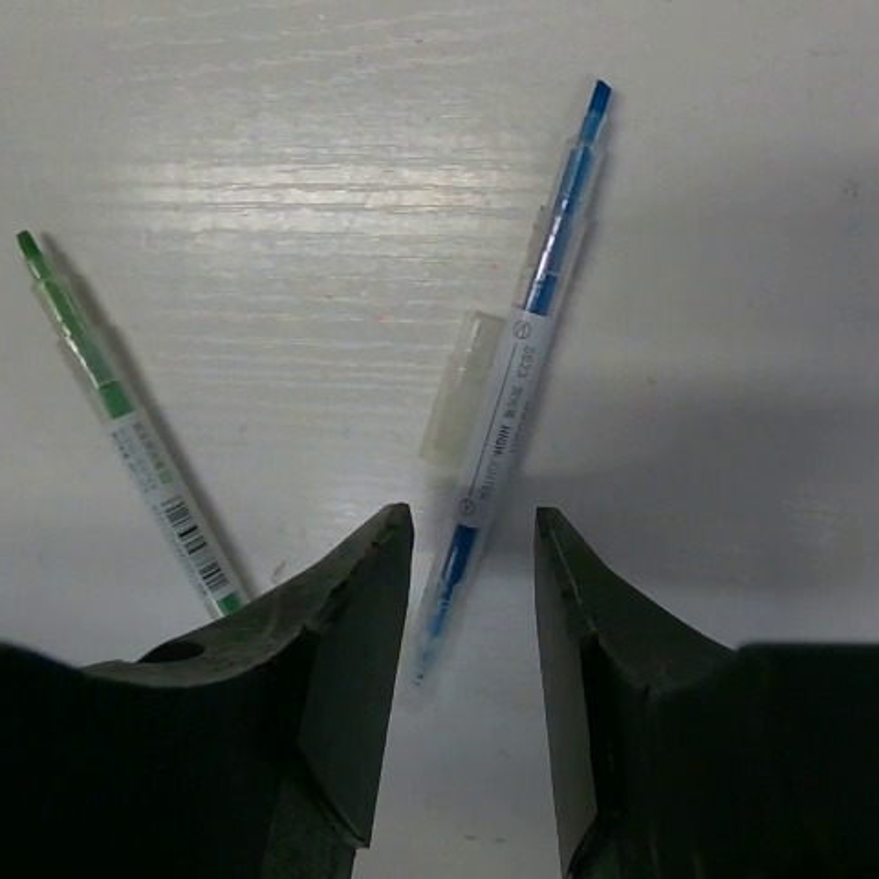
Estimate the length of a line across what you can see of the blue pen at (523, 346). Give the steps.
Physical span: about 13.9 cm
Endpoints: (422, 685), (602, 83)
Span in the image = sqrt((602 - 422)^2 + (685 - 83)^2) = 628 px
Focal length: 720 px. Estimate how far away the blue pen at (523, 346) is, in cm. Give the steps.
Distance = focal length * physical span / span in the image = 720 * 13.9 / 628 = 15.9 cm
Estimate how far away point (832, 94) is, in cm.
13.2
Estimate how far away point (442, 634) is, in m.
0.172
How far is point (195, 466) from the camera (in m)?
0.169
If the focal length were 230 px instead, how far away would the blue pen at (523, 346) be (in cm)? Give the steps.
Distance = focal length * physical span / span in the image = 230 * 13.9 / 628 = 5.1 cm
